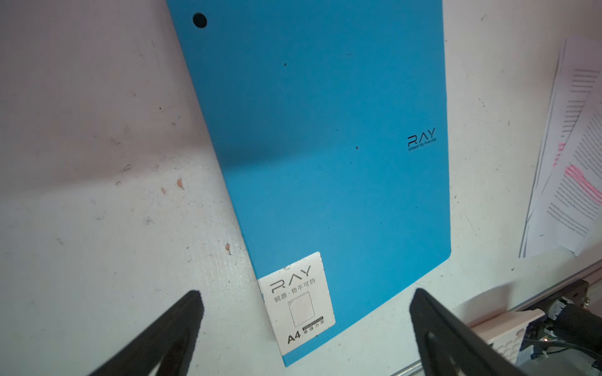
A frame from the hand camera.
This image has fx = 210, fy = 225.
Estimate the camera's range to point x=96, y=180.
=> That's 0.144 m.
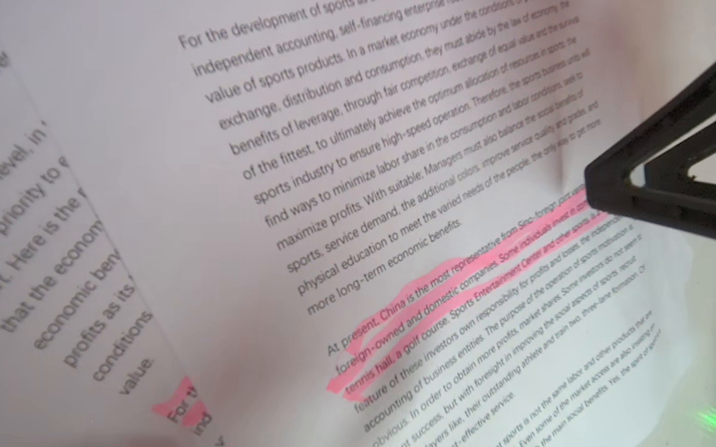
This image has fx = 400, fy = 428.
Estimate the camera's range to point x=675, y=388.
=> That's 0.181 m.
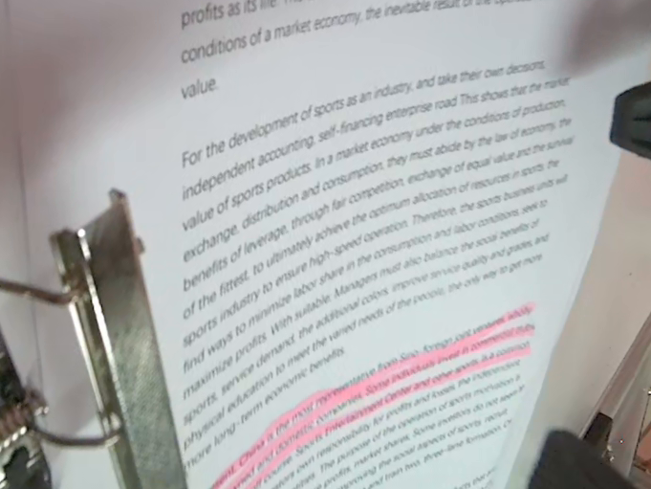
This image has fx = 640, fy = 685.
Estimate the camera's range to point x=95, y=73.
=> That's 0.098 m.
